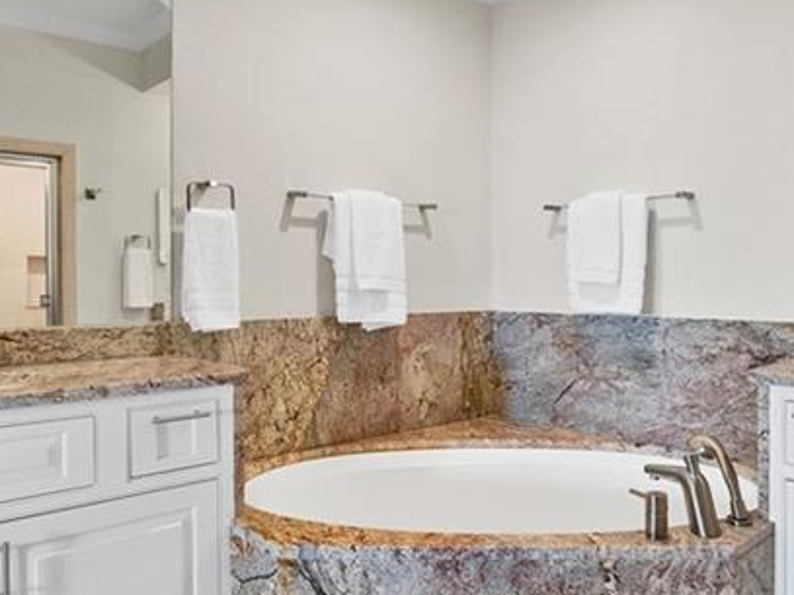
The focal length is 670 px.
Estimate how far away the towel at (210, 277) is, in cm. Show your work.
Opposite edges: (209, 206), (208, 332)
Actual size ≈ 40.6 cm
Size in pixels = √((209 − 208)² + (332 − 206)²) = 126 px
Distance = focal length × actual size / size in pixels = 670 × 40.6 / 126 = 215.9 cm
